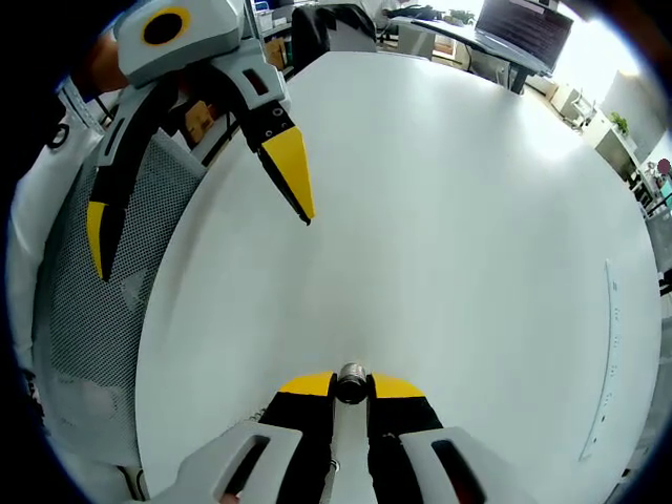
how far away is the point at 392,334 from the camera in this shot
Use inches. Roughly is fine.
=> 6 in.
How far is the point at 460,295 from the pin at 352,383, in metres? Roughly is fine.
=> 0.11 m.
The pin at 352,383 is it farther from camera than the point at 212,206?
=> No.
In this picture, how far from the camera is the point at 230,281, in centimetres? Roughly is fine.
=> 17 cm.
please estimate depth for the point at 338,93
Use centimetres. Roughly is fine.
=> 26 cm.
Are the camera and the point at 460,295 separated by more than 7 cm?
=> Yes.
